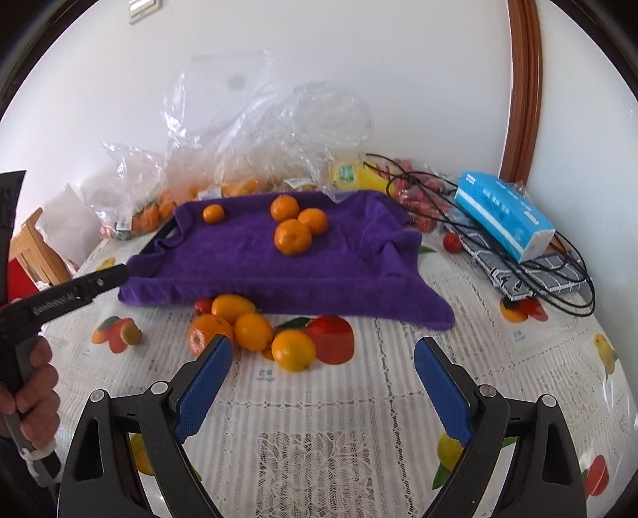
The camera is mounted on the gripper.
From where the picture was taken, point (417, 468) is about 11.8 cm away.
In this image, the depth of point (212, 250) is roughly 31.6 cm.
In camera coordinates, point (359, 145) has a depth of 31.1 cm.
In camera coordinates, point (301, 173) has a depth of 41.6 cm.
